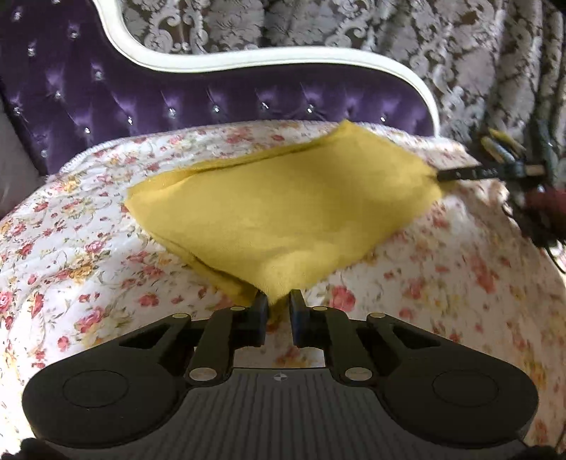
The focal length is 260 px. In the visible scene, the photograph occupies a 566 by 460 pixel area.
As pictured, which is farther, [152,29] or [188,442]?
[152,29]

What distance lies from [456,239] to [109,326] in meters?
0.336

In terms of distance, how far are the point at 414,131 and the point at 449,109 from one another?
7.07 inches

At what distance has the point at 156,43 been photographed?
0.390 meters

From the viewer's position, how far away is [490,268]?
21.4 cm

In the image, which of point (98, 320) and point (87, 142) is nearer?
point (98, 320)

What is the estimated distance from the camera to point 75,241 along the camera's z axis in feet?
0.696

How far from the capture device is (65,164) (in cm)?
38.3

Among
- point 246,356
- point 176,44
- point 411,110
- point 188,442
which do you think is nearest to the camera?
point 188,442

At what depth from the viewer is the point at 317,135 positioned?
461mm

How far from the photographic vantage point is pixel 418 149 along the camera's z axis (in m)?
0.500

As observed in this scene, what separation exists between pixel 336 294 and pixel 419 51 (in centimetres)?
66.2

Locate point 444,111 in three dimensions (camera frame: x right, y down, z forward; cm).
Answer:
(47.3, -35.8, 58.2)

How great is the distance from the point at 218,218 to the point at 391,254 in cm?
16.1

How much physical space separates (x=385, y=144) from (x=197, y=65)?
39.2cm

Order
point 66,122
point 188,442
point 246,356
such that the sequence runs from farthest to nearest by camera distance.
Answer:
point 66,122, point 246,356, point 188,442

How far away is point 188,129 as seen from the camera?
0.431m

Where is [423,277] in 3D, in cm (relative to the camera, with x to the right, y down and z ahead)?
(12.4, 3.5, 19.9)

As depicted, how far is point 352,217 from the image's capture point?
0.252m

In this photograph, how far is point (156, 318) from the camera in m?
0.152

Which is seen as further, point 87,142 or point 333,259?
point 87,142

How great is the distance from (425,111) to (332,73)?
278 mm

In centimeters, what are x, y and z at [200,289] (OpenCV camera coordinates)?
(-5.5, 3.7, 17.7)
